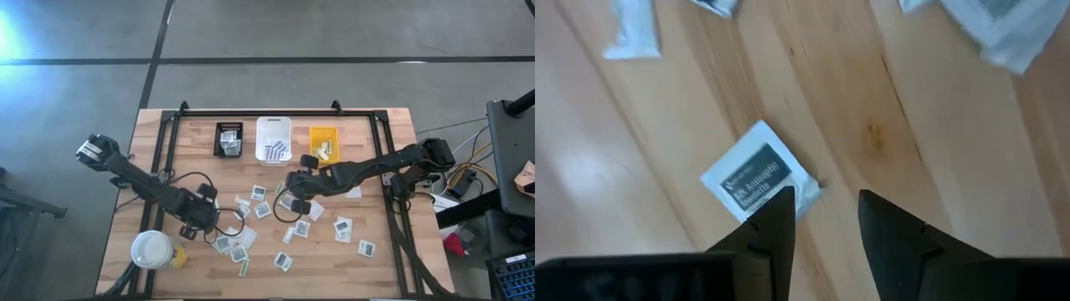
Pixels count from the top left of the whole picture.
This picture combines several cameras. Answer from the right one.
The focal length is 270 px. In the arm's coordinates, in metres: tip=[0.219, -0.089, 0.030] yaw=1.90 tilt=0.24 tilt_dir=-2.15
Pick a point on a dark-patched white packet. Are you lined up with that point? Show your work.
Dark-patched white packet: at (759, 177)
Going straight down, the gripper lands at: (833, 180)
Error right in the picture ~ -0.040 m
Error up in the picture ~ 0.001 m
Picture right, in the arm's axes = (cos(yaw), sin(yaw)) = (cos(1.90), sin(1.90)) = (-0.323, 0.946)
Picture up, in the arm's axes = (-sin(yaw), cos(yaw)) = (-0.946, -0.323)
Move = error right * picture right + error up * picture up = -0.040 * (-0.323, 0.946) + 0.001 * (-0.946, -0.323) = (0.012, -0.038) m
Goal = tip + move = (0.219, -0.089) + (0.012, -0.038) = (0.231, -0.127) m
Length of the move = sqrt(0.012**2 + (-0.038)**2) = 0.040 m
Lined up (within 0.02 m)? 0.040 >= 0.02, so no
